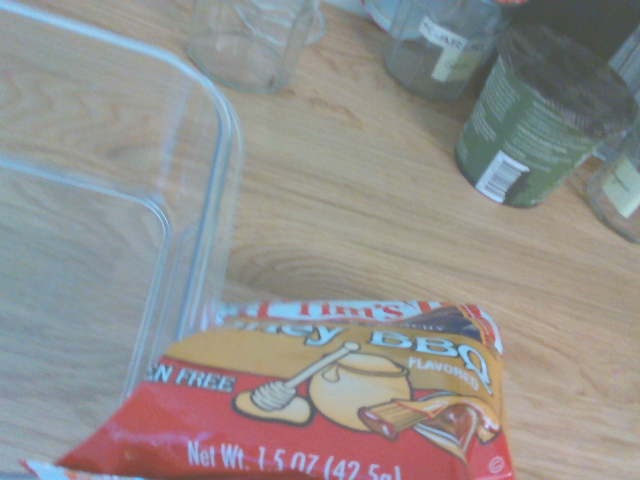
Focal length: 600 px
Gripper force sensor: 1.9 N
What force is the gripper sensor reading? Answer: 1.9 N
I want to know how far the container near 215,131 is from the camera. Use cm. Answer: 35.7 cm
How much more distant than pixel 93,420 is pixel 504,408 (cm)? Answer: 6.6 cm
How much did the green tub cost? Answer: I can't tell its price from the photo.
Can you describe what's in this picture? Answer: A red and tan Tim's honey BBQ flavored snack bag lies on a wooden surface next to a clear container, with glass jars and a green tub toward the back.
How far is pixel 81,356 from the container near 215,131 (cm)? Answer: 15.7 cm
